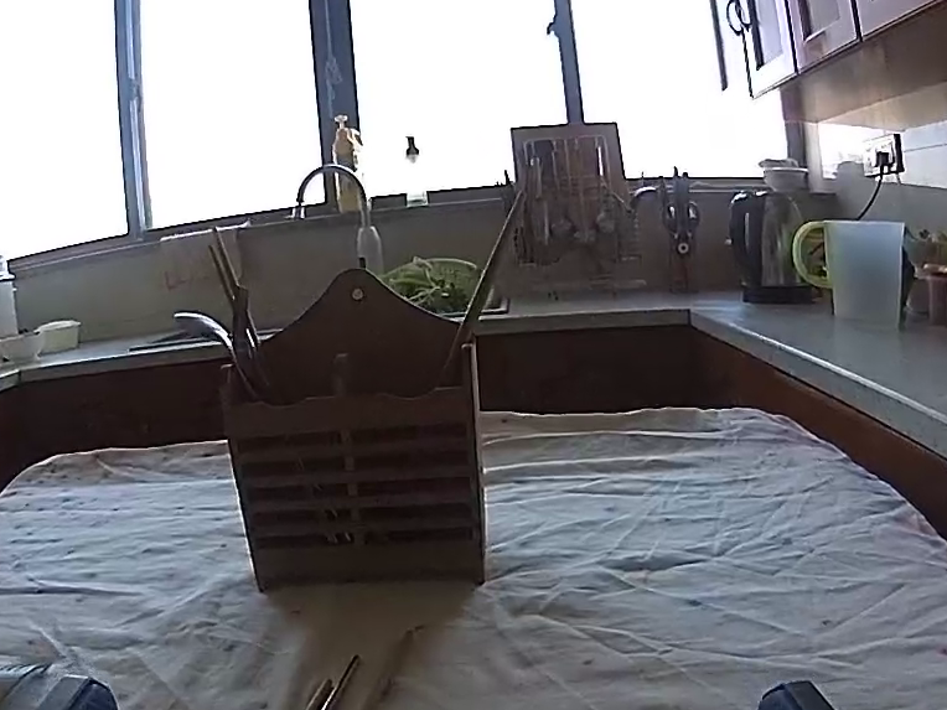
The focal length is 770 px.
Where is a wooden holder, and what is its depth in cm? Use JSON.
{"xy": [356, 480], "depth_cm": 43.6}
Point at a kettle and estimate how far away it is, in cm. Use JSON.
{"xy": [770, 217], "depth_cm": 132.9}
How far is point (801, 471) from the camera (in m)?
0.550
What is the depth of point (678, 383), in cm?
138.0
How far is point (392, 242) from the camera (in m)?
1.896
